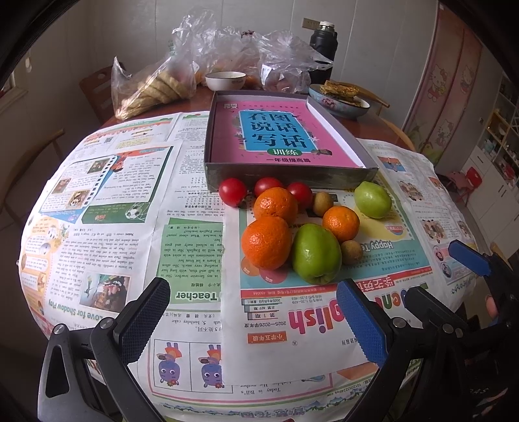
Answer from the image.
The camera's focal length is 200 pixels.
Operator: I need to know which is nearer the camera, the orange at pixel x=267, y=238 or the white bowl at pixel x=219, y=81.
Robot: The orange.
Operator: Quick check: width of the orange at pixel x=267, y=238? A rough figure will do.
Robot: 4 cm.
